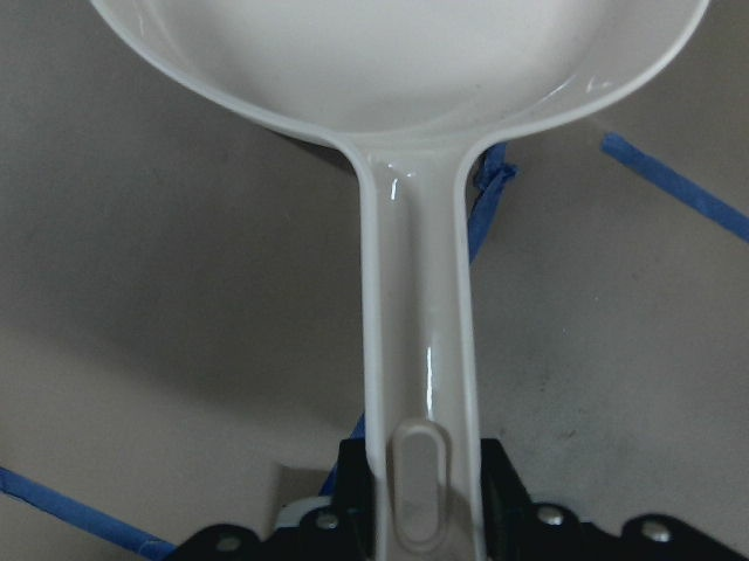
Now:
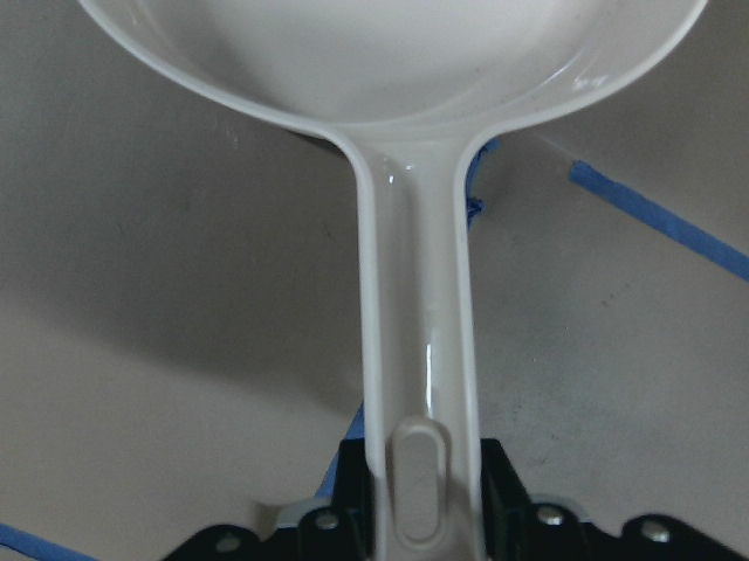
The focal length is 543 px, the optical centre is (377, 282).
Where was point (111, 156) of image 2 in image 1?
[153, 106]
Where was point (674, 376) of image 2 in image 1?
[702, 354]
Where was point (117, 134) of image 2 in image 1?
[159, 86]
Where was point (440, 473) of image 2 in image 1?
moved
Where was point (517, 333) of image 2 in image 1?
[546, 302]
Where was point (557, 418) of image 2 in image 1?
[584, 392]
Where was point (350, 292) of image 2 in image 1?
hidden
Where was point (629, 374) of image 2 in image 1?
[656, 349]
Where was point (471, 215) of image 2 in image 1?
[503, 181]
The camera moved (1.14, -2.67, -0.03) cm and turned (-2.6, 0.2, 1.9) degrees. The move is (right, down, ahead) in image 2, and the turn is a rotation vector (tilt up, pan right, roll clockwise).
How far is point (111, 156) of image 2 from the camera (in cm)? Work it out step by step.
Same point in image 1: (153, 106)
Lens distortion: small
Corrected for the turn = (153, 106) rotated by (2.6, -0.2, -1.9) degrees = (141, 86)
Shift in y = 86 − 156 = -70 px
Pixels from centre = 86 − 282 = -196 px
Depth = (focal length × move down − pixels from centre × move ahead) ÷ shift = (543 × (-2.67) − (-196) × (-0.03)) ÷ (-70) = (-1449.81 − 5.88) ÷ (-70) = -1455.69 ÷ (-70) = 20.8 cm
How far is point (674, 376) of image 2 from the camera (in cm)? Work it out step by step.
Same point in image 1: (702, 354)
Lens distortion: small
Corrected for the turn = (702, 354) rotated by (2.6, -0.2, -1.9) degrees = (700, 318)
Shift in y = 318 − 376 = -58 px
Pixels from centre = 318 − 282 = 36 px
Depth = (focal length × move down − pixels from centre × move ahead) ÷ shift = (543 × (-2.67) − 36 × (-0.03)) ÷ (-58) = (-1449.81 − (-1.08)) ÷ (-58) = -1448.73 ÷ (-58) = 25.0 cm
